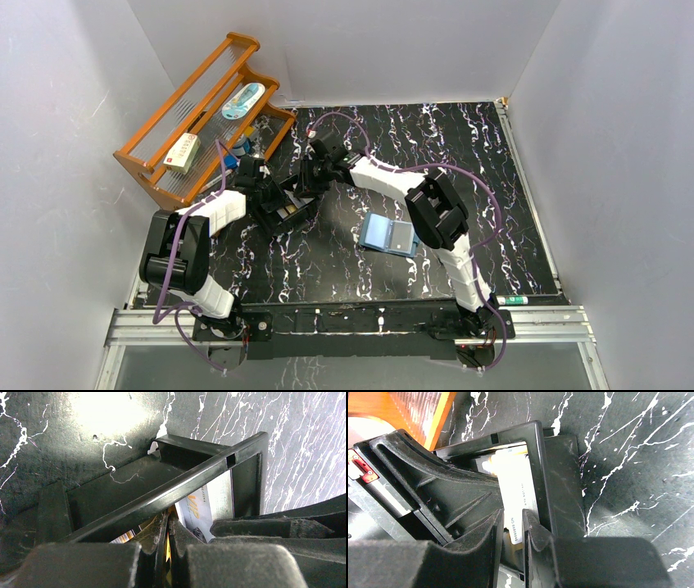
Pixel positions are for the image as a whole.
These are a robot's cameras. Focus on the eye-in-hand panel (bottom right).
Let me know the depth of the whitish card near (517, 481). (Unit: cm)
14.4 centimeters.

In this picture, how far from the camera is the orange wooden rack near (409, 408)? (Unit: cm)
32.7 centimeters.

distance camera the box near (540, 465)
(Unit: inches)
4.0 inches.

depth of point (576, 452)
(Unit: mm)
158 millimeters.

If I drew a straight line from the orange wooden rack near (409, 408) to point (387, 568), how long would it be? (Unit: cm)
38.8 centimeters.

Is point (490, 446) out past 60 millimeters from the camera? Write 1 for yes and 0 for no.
1

